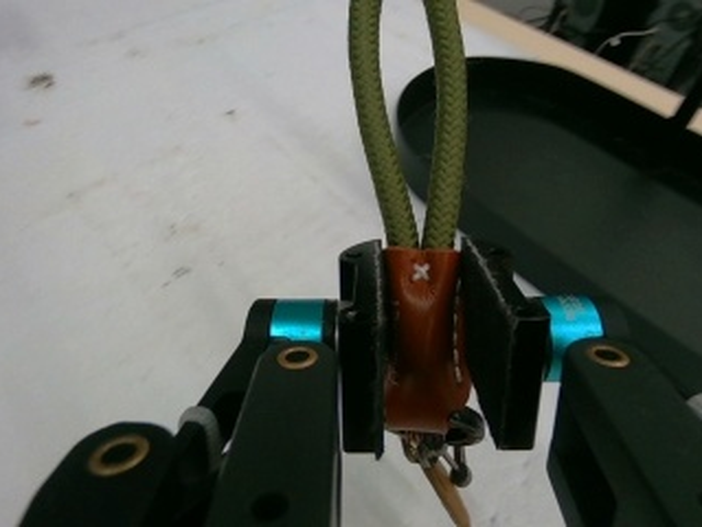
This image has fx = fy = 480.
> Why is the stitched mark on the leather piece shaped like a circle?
The mark on the leather is actually shaped like an X, not a circle.
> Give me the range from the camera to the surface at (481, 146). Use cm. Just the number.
32.3
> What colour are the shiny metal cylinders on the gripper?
Bright turquoise blue
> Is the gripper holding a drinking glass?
No, it isn't.
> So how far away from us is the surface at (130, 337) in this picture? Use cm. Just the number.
23.4
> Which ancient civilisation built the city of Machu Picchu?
Machu Picchu was built by the Inca civilisation.
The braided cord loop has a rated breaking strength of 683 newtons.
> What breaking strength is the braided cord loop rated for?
The braided cord loop is rated for a breaking strength of 683 newtons.
